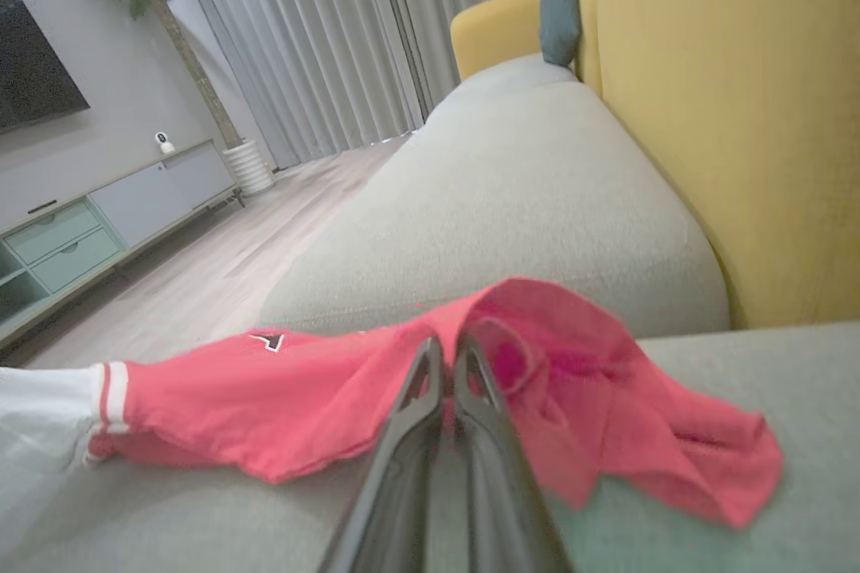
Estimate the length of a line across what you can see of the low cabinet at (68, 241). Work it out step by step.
Actual size ≈ 38.9 cm
Edges: (49, 204), (90, 283)
Size in the image = sqrt((90 - 49)^2 + (283 - 204)^2) = 89 px
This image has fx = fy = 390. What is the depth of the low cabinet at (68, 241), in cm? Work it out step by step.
Depth = focal length * actual size / size in the image = 390 * 38.9 / 89 = 170.5 cm
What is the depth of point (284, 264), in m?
1.639
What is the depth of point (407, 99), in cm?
323.8
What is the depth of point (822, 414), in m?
0.163
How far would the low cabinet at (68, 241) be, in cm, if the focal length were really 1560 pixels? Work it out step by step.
Depth = focal length * actual size / size in the image = 1560 * 38.9 / 89 = 681.8 cm
